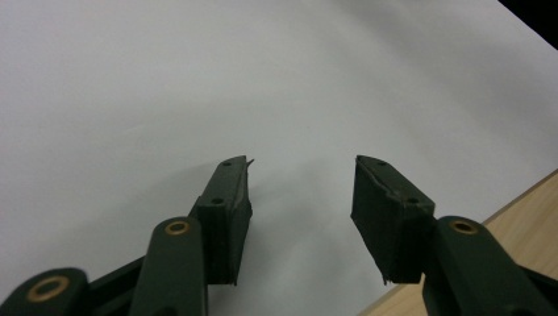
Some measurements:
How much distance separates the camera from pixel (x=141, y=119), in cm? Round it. 12 cm.
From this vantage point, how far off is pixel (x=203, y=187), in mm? 113 mm.
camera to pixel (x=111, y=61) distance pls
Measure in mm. 130 mm.
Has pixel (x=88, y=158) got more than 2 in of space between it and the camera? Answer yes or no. Yes.
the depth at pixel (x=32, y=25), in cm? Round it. 13 cm.
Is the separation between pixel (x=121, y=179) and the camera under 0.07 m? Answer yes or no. No.
